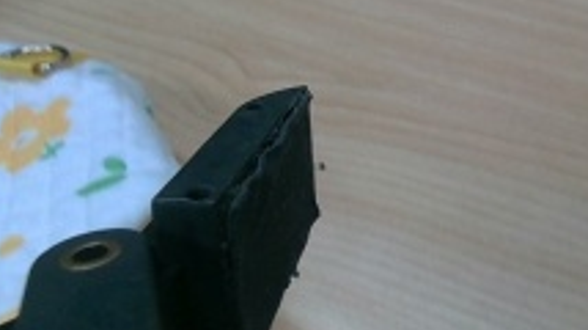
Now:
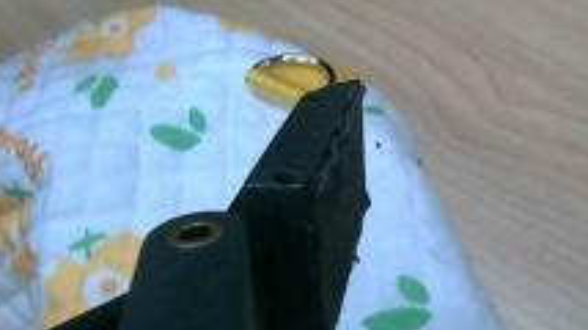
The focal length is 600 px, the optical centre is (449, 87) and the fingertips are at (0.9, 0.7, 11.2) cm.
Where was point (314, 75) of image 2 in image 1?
[49, 56]
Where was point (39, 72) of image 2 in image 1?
out of view
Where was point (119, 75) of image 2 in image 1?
out of view
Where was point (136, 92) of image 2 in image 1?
out of view
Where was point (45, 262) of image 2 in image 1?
out of view
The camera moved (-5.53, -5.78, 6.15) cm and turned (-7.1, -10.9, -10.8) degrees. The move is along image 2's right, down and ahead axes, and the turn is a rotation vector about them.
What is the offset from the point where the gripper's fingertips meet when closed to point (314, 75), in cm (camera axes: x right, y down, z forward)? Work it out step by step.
Same point in image 1: (49, 56)
Lens distortion: small
Corrected for the turn = (49, 56) rotated by (7.1, 10.9, 10.8) degrees = (208, -71)
Disparity in y = -71 - 75 = -146 px
Pixels from centre = -71 - 87 = -158 px
Depth = (focal length * move down - pixels from centre * move ahead) / disparity = (600 * (-5.78) - (-158) * 6.15) / (-146) = (-3468 - (-971.7)) / (-146) = -2496.3 / (-146) = 17.1 cm
Right of the camera = (x - centre x) * depth / focal length = (314 - 449) * 17.1 / 600 = -3.8 cm
Down from the camera = (y - centre y) * depth / focal length = (75 - 87) * 17.1 / 600 = -0.3 cm
From the fingertips = (right, down, depth) - fingertips = (-3.8, -0.3, 17.1) - (0.9, 0.7, 11.2) = (-4.7, -1.0, 5.9) cm
Is that point where the fingertips would close? no
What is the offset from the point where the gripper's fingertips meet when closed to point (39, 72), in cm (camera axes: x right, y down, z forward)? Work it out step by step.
Same point in image 1: out of view, so can't triangulate
Depth ≈ 18.2 cm
Right of the camera ≈ -12.6 cm
Down from the camera ≈ -0.4 cm
From the fingertips = (right, down, depth) - fingertips = (-12.6, -0.4, 18.2) - (0.9, 0.7, 11.2) = (-13.5, -1.1, 7.0) cm
Is that point where the fingertips would close? no
